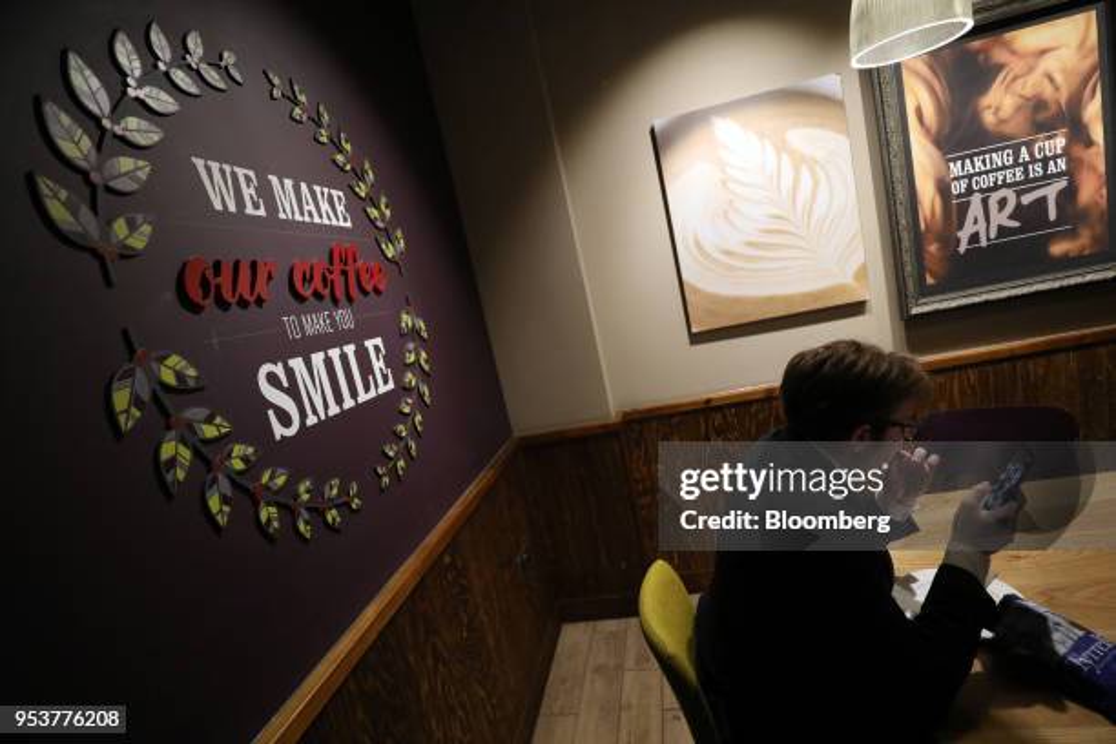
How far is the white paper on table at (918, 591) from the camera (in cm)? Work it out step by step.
Endpoints: (892, 591), (1023, 597)
Real span ≈ 25.1 cm
Span in the image = √((1023 − 892)² + (597 − 591)²) = 131 px
Focal length ≈ 560 px
Distance = focal length × real span / span in the image = 560 × 25.1 / 131 = 107.3 cm
